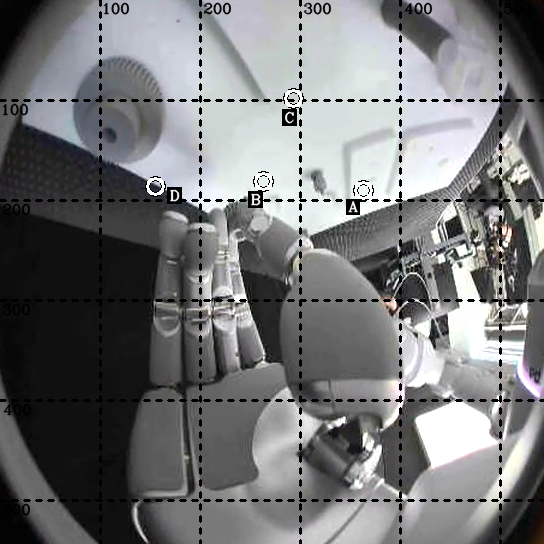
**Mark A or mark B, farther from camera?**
mark A

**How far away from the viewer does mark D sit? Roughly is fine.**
5 inches

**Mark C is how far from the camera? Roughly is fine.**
3 inches

